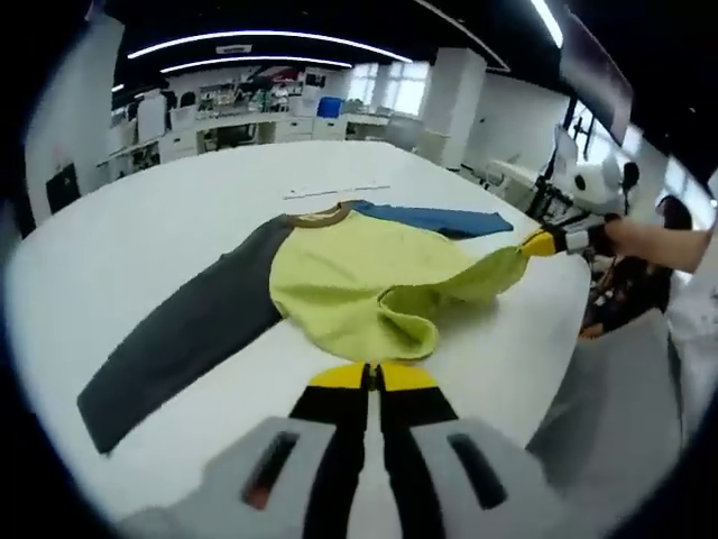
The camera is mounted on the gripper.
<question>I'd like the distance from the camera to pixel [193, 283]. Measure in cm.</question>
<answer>25.2</answer>
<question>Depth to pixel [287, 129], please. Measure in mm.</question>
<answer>1964</answer>
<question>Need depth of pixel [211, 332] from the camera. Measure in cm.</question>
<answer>20.9</answer>
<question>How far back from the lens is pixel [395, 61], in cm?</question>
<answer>445.8</answer>
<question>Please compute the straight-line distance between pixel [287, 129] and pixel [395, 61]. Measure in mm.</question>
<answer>4919</answer>
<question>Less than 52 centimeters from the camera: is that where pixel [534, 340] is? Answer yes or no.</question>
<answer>Yes.</answer>
